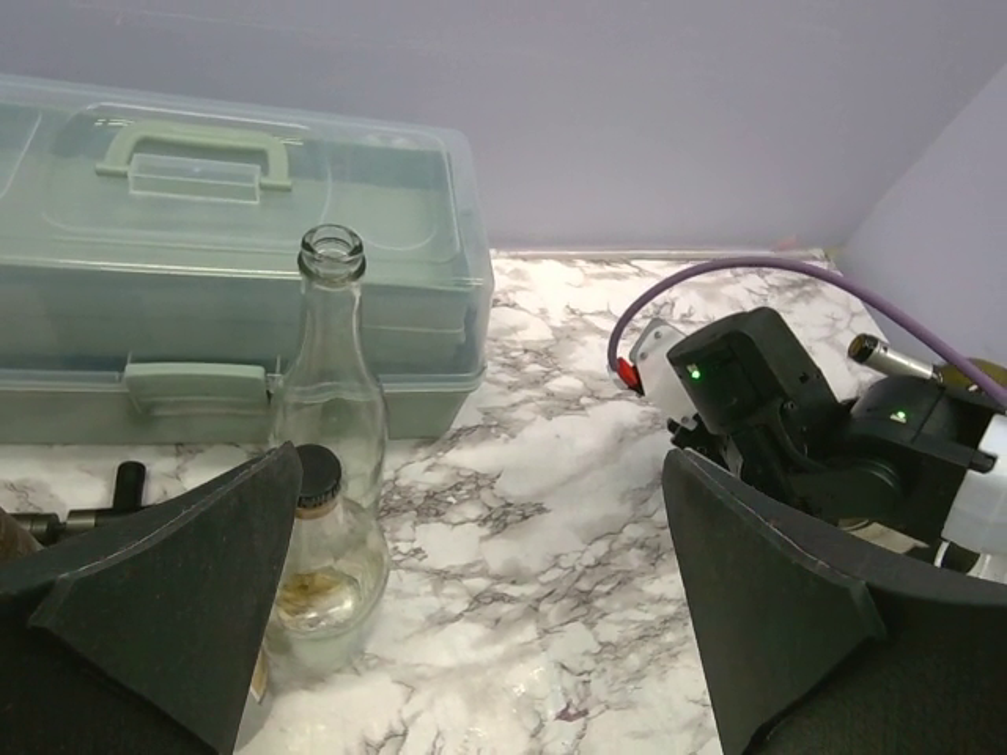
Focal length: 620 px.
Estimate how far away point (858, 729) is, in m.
0.07
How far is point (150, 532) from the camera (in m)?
0.09
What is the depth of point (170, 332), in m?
0.41
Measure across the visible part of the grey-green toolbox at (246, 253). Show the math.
Physical size ≈ 26.9 cm
Opposite edges: (246, 106), (246, 441)
Apparent size = 441 - 106 = 335 px
